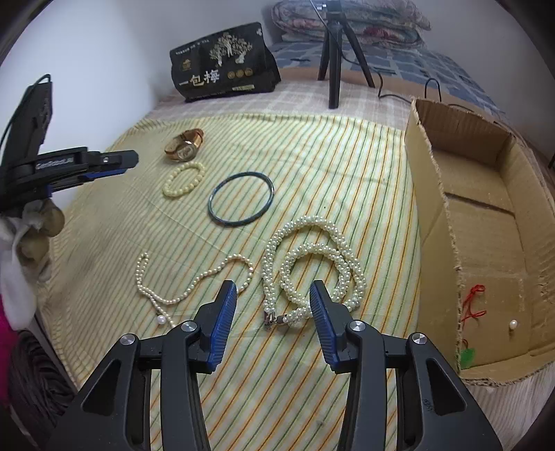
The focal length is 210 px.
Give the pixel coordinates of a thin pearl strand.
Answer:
[194, 282]

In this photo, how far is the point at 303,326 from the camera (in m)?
0.141

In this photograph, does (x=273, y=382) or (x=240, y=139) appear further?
(x=240, y=139)

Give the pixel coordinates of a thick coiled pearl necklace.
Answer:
[312,266]

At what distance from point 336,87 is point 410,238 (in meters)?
0.265

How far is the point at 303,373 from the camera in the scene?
12.3 centimetres

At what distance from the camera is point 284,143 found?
0.245 meters

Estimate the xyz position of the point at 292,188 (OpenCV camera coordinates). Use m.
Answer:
(0.019, -0.041, 0.206)

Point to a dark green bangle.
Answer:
(241,198)

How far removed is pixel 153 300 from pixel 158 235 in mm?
73

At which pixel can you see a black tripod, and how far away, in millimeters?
[335,58], 245 millimeters

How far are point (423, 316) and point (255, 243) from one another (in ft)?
0.481

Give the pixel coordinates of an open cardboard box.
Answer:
(485,243)

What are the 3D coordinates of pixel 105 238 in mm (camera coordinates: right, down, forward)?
(-235, 11, 232)

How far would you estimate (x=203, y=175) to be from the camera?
0.810ft

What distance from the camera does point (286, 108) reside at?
300mm

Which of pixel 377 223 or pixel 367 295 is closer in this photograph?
pixel 367 295

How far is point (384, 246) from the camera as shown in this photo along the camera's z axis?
15.6 centimetres

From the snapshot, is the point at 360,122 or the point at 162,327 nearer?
the point at 162,327

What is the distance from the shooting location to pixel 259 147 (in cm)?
25.0

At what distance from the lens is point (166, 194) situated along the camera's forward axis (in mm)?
240

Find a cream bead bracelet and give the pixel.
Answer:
(183, 179)

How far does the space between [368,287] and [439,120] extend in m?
0.210
